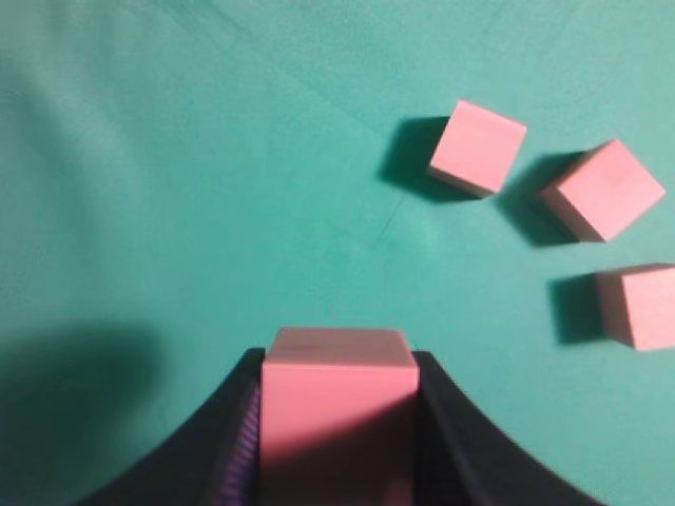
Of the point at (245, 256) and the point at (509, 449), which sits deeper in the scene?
The point at (245, 256).
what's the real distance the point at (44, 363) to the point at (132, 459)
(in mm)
66 millimeters.
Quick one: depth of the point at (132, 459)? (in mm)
257 millimeters.
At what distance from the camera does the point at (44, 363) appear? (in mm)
264 millimeters.
